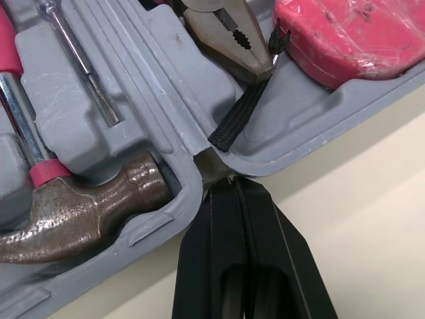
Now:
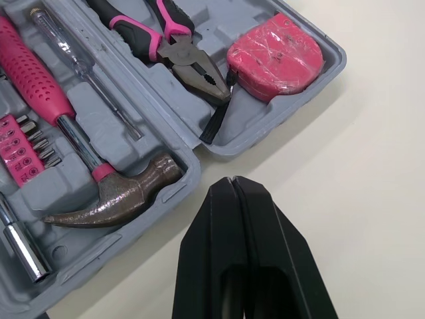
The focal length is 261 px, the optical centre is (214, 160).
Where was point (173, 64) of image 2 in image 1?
[186, 7]
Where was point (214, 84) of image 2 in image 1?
[248, 47]
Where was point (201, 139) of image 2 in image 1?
[211, 142]
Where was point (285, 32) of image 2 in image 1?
out of view
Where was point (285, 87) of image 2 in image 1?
[372, 65]
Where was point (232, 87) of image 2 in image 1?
[276, 57]
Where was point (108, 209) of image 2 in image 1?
[38, 241]
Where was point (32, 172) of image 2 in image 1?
out of view
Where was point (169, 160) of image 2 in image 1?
[152, 170]
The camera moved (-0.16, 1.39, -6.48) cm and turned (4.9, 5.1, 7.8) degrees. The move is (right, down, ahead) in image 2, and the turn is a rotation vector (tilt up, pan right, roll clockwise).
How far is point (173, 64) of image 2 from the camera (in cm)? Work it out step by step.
Match in image 1: (186, 7)
Lens distortion: small
Without the rotation = (186, 7) rotated by (-4.9, -5.1, -7.8) degrees = (145, 40)
Disparity in x = 145 - 173 = -28 px
Pixels from centre = 145 - 214 = -69 px
Depth = (focal length * move right - pixels from centre * move ahead) / disparity = (261 * (-0.16) - (-69) * (-6.48)) / (-28) = (-41.76 - 447.12) / (-28) = -488.88 / (-28) = 17.5 cm
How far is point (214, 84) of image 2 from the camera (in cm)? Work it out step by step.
Match in image 1: (248, 47)
Lens distortion: small
Without the rotation = (248, 47) rotated by (-4.9, -5.1, -7.8) degrees = (210, 71)
Disparity in y = 71 - 84 = -13 px
Pixels from centre = 71 - 160 = -89 px
Depth = (focal length * move down - pixels from centre * move ahead) / disparity = (261 * 1.39 - (-89) * (-6.48)) / (-13) = (362.79 - 576.72) / (-13) = -213.93 / (-13) = 16.5 cm
